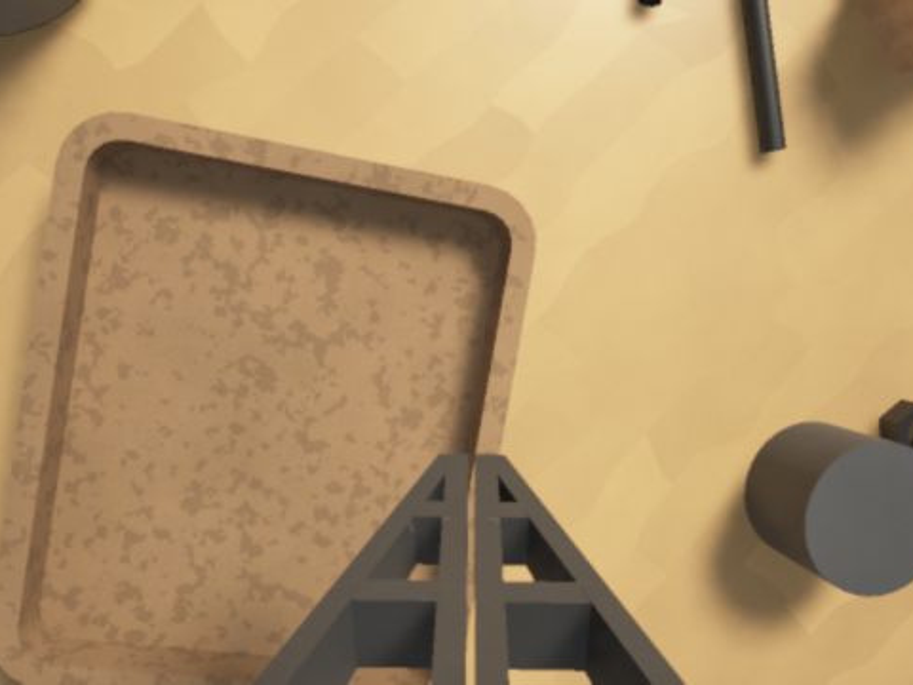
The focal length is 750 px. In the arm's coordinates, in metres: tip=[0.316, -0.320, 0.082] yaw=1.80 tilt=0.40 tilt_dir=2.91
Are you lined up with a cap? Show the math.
Cap: pixel (847, 507)
Going straight down, the gripper lands at: (417, 396)
Gap right in the picture ≈ 0.110 m
Gap up in the picture ≈ -0.028 m
Picture right, in the arm's axes = (cos(yaw), sin(yaw)) = (cos(1.80), sin(1.80)) = (-0.227, 0.974)
Picture up, in the arm's axes = (-sin(yaw), cos(yaw)) = (-0.974, -0.227)
Move = gap right * picture right + gap up * picture up = 0.110 * (-0.227, 0.974) + (-0.028) * (-0.974, -0.227) = (0.002, 0.113) m
Goal = tip + move = (0.316, -0.320) + (0.002, 0.113) = (0.318, -0.207) m
Distance to move = sqrt(0.002^2 + 0.113^2) = 0.113 m
Lined up (within 0.02 m)? 0.113 >= 0.02, so no
